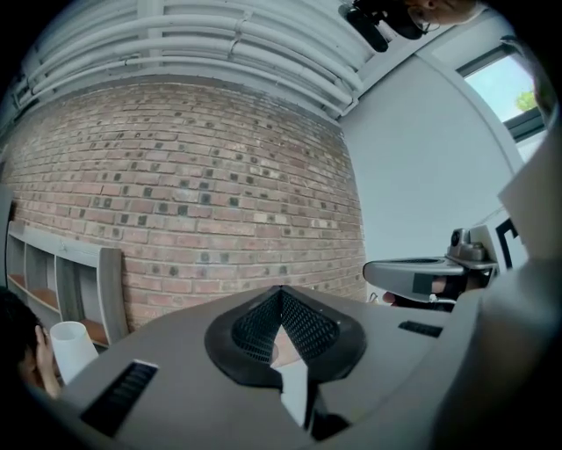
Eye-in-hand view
what is distance between point (219, 141) and point (351, 301)
(Unit: centimeters) Reply in plain English. Answer: About 74.8 centimetres apart.
What's the distance from my viewpoint to point (329, 305) (centimeters)? Reply in plain English. Answer: 6.4 centimetres from the camera.
Could you check which is nearer to the camera, point (219, 141) or point (186, 179)? Reply in plain English. Answer: Point (186, 179) is closer.
Tell me the distance from the viewpoint to point (201, 156). (Unit: centimeters) Reply in plain English. Answer: The depth is 51.0 centimetres.
Which of point (351, 301) and point (324, 159) is the camera farther from? Reply in plain English. Answer: Point (324, 159) is the more distant one.
